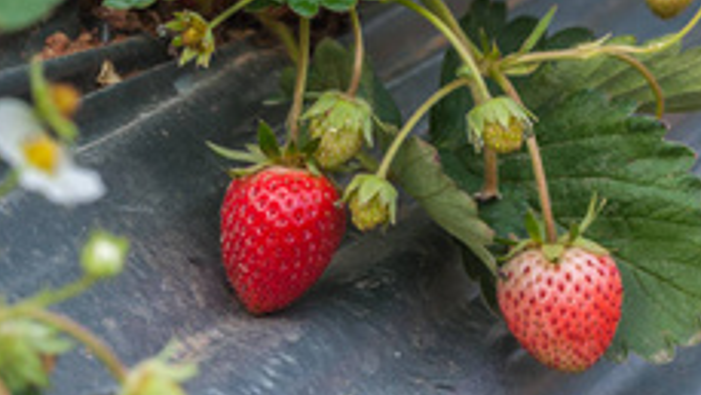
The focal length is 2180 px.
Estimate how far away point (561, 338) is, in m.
0.57
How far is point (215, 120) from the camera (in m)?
0.64
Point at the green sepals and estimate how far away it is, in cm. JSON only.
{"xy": [19, 350], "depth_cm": 40.3}
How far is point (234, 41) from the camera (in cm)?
67.8
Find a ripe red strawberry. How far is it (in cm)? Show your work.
Pixel: (280, 234)
Opposite edges: (249, 310), (304, 173)
Apparent size = √((304 - 249)² + (310 - 173)²) = 148 px
True size ≈ 4.0 cm
Distance from the camera = focal length × true size / apparent size = 2180 × 4.0 / 148 = 58.9 cm
